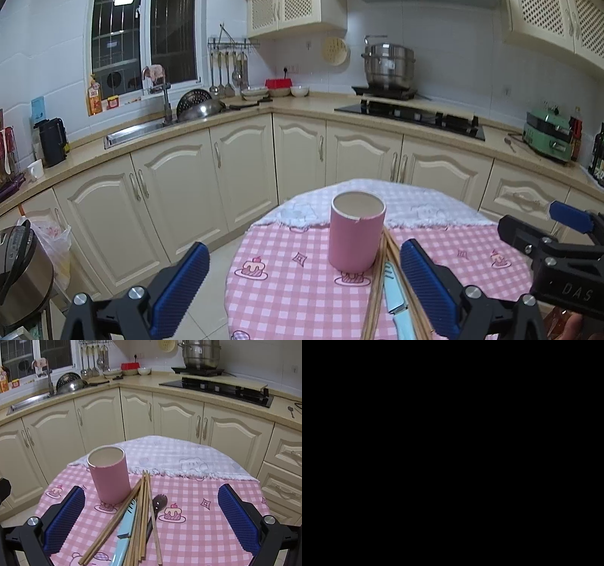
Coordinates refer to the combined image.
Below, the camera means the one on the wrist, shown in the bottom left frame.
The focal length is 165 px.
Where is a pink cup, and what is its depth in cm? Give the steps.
Location: (109, 478)
Endpoints: (92, 479), (128, 472)
Apparent span = √((128 − 92)² + (479 − 472)²) = 37 px
Actual span ≈ 7.6 cm
Distance from the camera = focal length × actual span ÷ apparent span = 165 × 7.6 ÷ 37 = 33.9 cm
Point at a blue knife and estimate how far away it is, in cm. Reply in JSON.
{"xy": [122, 544], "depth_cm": 24.9}
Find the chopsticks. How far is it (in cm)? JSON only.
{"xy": [140, 523], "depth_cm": 29.1}
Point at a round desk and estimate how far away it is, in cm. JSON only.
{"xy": [203, 531], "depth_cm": 27.1}
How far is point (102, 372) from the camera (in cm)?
173.6
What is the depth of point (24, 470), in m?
0.971
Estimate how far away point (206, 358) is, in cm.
97.6
